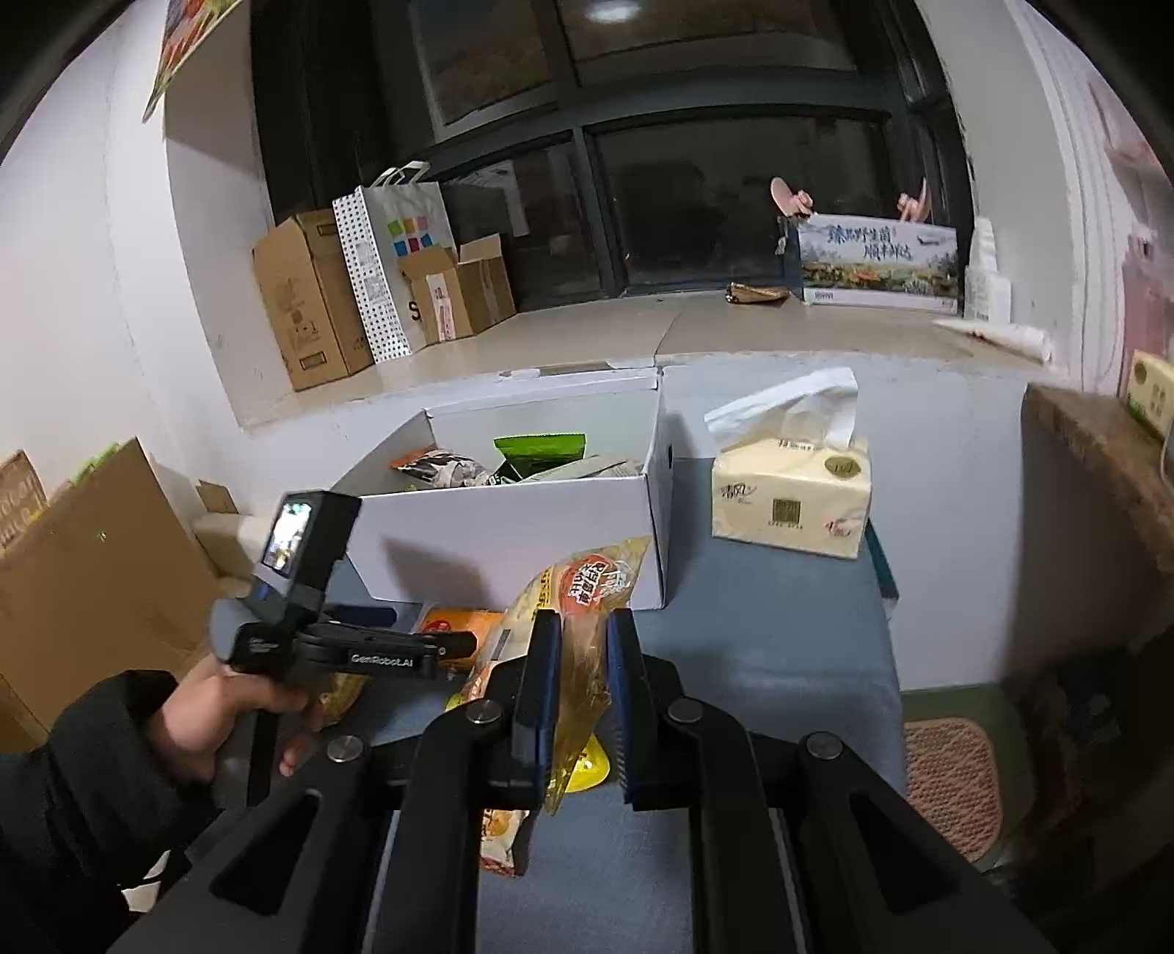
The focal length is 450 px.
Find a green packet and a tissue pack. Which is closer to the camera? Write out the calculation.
Green packet: pixel (527, 455), depth ≈ 40.7 cm
Tissue pack: pixel (797, 494), depth ≈ 32.4 cm
Comparison: 32.4 < 40.7
Closer to the camera: tissue pack
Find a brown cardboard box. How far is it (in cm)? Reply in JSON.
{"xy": [299, 263], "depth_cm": 71.3}
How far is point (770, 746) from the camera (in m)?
0.07
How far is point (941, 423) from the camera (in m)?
0.39
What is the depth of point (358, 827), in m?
0.05
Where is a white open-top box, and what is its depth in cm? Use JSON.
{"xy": [470, 548], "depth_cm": 34.1}
